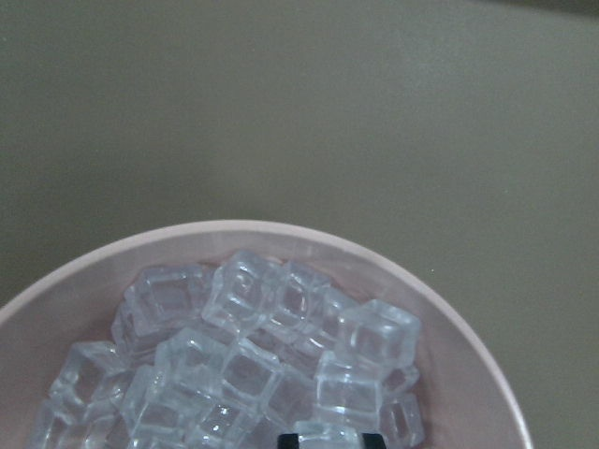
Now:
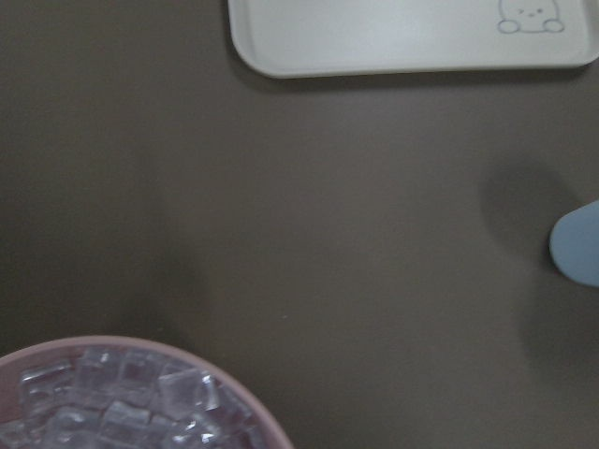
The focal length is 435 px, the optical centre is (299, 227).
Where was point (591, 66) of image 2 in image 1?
out of view
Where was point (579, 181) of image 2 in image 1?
out of view
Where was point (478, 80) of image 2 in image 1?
out of view
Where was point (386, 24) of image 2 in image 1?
out of view
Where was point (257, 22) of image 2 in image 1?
out of view
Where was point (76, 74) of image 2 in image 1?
out of view
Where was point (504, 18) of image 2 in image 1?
out of view
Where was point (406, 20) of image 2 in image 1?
out of view
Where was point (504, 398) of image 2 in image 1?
out of view
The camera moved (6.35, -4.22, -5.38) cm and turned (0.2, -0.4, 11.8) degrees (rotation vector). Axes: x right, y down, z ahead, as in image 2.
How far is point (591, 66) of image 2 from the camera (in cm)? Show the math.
Match in image 1: out of view, so can't triangulate
Depth: about 34.3 cm
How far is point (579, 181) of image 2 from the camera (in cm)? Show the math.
Match in image 1: out of view, so can't triangulate
Depth: about 32.7 cm
